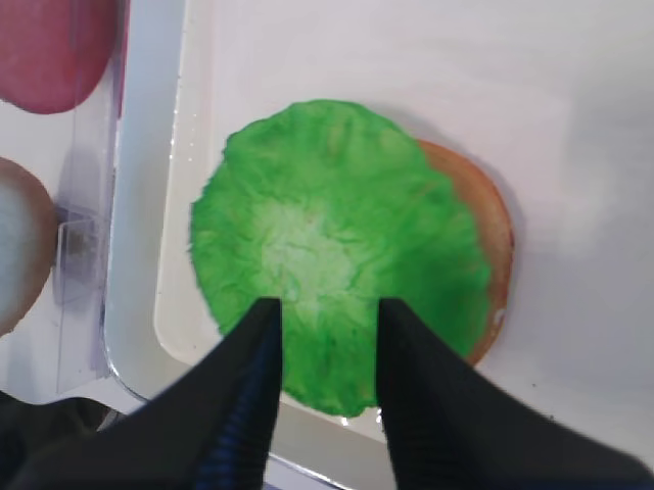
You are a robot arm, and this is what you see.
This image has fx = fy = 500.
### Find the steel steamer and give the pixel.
Not in the image.

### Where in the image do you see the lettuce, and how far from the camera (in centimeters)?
[337, 249], 19 cm

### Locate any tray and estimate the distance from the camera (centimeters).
[154, 305], 26 cm

